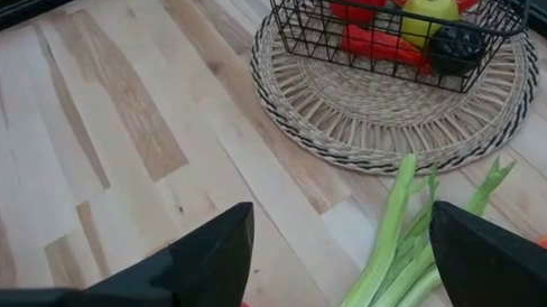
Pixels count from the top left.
Where is the aubergine relative to the red pepper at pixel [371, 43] in the image, left or right?
Answer: Right
is the aubergine more than 25 mm across
Answer: Yes
